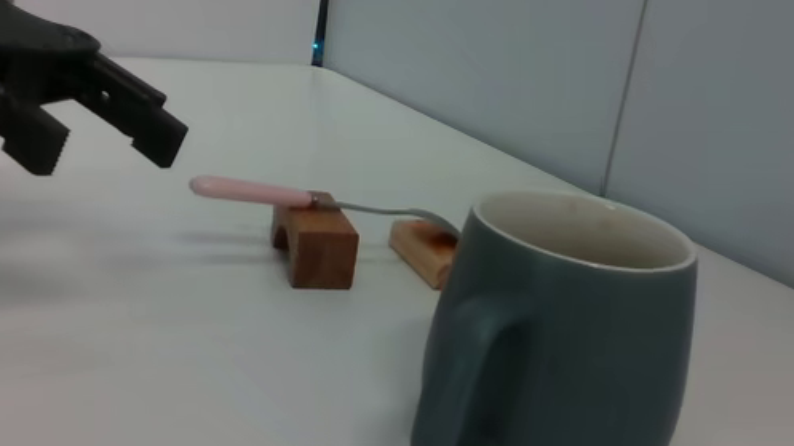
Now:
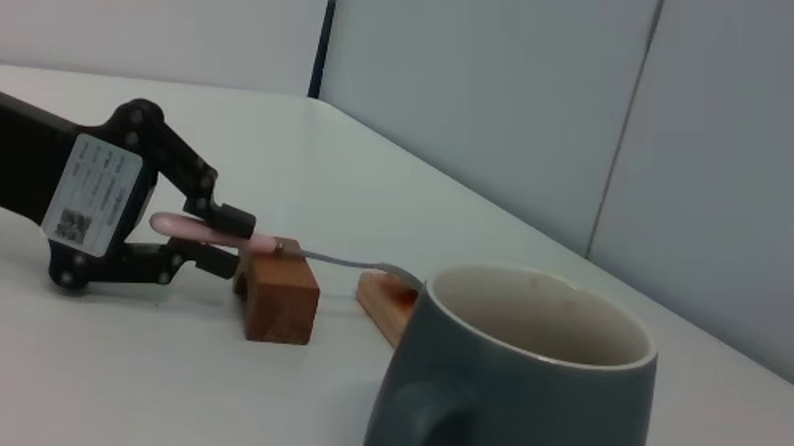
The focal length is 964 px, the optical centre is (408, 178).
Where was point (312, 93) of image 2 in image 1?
[316, 62]
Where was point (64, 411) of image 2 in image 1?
[134, 360]
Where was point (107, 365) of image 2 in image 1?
[166, 318]
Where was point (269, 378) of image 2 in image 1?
[319, 320]
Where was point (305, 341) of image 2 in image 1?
[348, 286]
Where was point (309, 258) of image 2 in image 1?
[343, 208]
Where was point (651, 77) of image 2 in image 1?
[653, 14]
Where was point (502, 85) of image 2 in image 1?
[505, 36]
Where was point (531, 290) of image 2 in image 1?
[569, 211]
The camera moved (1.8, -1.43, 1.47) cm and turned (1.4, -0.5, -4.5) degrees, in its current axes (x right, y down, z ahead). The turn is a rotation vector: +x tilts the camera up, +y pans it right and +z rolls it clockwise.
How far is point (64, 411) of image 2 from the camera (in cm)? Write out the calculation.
In image 1: (134, 360)
Lens distortion: small
Without the rotation = (134, 360) rotated by (-1.4, 0.5, 4.5) degrees = (127, 362)
Shift in x = 127 - 64 = 63 px
Pixels from centre = 127 - 408 = -281 px
Depth = (focal length * move right - pixels from centre * move ahead) / shift = (964 * 1.8 - (-281) * 1.47) / 63 = (1735.2 - (-413.07)) / 63 = 2148.27 / 63 = 34.1 cm
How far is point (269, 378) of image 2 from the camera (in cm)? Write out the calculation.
In image 1: (319, 320)
Lens distortion: small
Without the rotation = (319, 320) rotated by (-1.4, 0.5, 4.5) degrees = (315, 337)
Shift in x = 315 - 269 = 46 px
Pixels from centre = 315 - 408 = -93 px
Depth = (focal length * move right - pixels from centre * move ahead) / shift = (964 * 1.8 - (-93) * 1.47) / 46 = (1735.2 - (-136.71)) / 46 = 1871.91 / 46 = 40.7 cm
